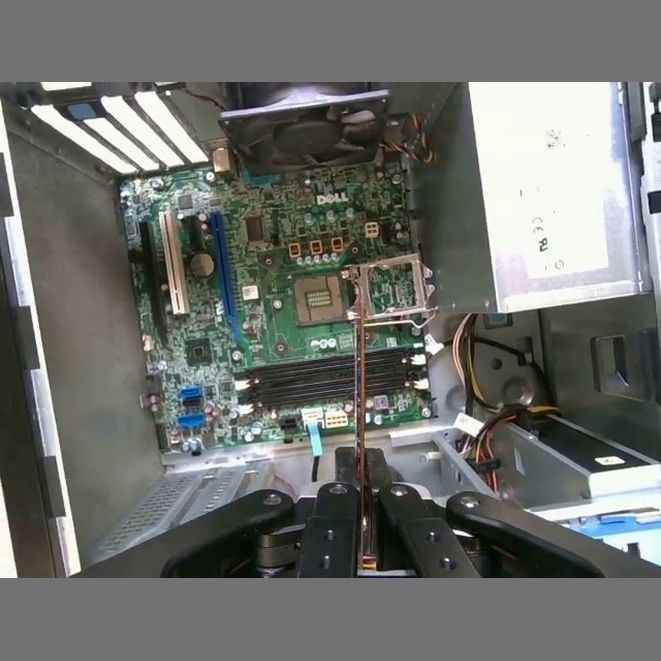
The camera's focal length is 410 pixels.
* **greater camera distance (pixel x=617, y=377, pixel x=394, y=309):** Pixel x=394, y=309
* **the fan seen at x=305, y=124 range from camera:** 23.4 cm
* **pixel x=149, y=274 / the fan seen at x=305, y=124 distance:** 19.6 cm
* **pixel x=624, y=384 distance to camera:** 21.7 cm
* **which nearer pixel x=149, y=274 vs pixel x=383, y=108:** Pixel x=383, y=108
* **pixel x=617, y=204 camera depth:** 21.1 cm
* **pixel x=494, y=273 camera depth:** 21.2 cm
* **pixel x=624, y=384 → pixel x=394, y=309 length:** 16.8 cm
